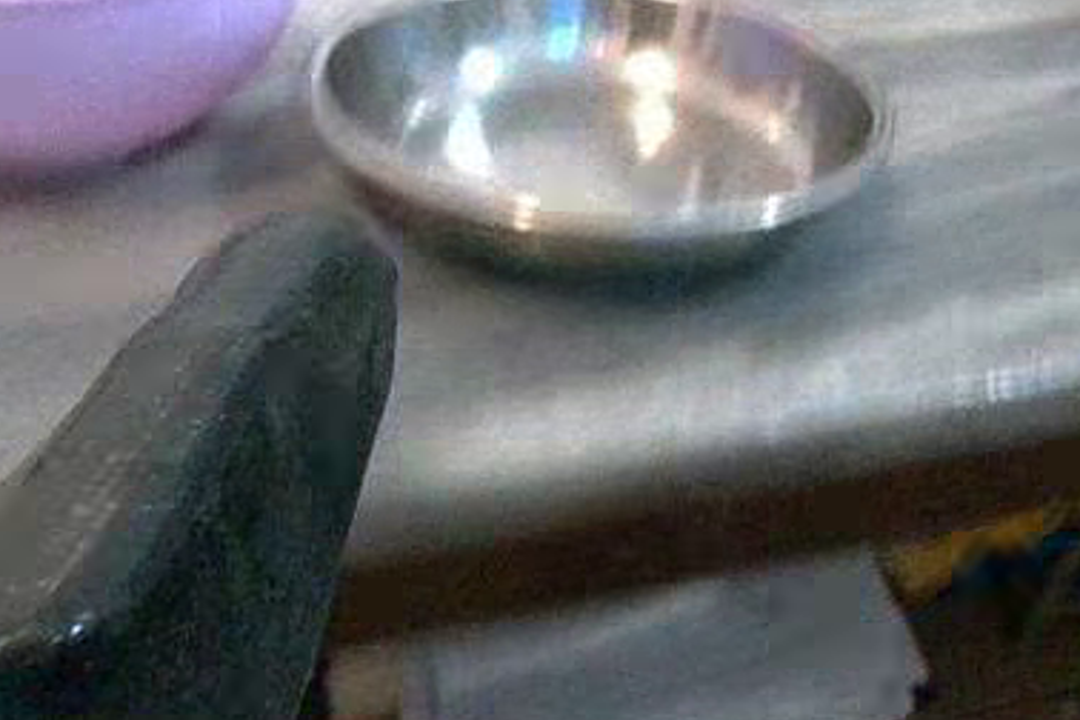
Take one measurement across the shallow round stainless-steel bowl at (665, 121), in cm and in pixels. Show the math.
Physical size ≈ 15.2 cm
Opposite edges: (318, 121), (887, 121)
Apparent size = 887 - 318 = 569 px
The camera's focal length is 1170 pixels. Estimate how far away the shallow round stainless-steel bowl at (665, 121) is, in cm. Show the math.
Distance from the camera = focal length × physical size / apparent size = 1170 × 15.2 / 569 = 31.3 cm
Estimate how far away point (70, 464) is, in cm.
6.3
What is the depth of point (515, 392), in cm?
25.2
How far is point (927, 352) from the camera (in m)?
0.28
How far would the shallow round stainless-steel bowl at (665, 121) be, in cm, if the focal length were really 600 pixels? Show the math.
Distance from the camera = focal length × physical size / apparent size = 600 × 15.2 / 569 = 16.0 cm
